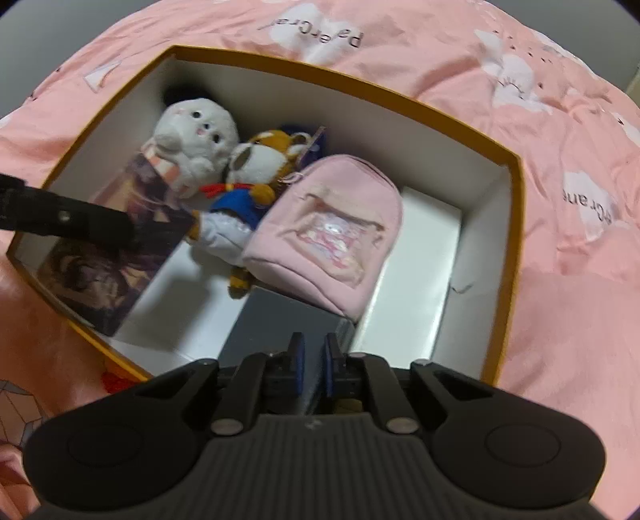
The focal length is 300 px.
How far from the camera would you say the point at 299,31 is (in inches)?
12.19

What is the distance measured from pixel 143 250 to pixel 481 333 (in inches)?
7.74

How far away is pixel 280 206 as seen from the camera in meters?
0.20

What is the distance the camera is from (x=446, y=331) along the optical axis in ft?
0.65

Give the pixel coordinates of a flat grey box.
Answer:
[279, 323]

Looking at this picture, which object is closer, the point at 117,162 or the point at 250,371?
the point at 250,371

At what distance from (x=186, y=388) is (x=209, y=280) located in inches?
6.51

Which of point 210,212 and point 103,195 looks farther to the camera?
point 210,212

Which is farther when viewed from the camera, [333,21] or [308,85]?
[333,21]

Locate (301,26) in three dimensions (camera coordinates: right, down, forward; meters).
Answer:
(-0.032, -0.349, 0.310)

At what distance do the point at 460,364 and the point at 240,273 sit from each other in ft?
0.54

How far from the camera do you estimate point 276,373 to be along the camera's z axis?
0.09 metres

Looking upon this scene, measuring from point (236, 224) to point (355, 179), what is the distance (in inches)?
3.69

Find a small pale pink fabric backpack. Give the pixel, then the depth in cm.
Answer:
(328, 236), 20.1 cm

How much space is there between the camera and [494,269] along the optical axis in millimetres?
166

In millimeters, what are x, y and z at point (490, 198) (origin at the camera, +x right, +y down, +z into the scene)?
(127, -58, 196)

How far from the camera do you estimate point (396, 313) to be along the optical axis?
0.21 metres

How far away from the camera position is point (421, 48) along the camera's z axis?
298 mm

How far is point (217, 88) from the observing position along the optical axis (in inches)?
8.37
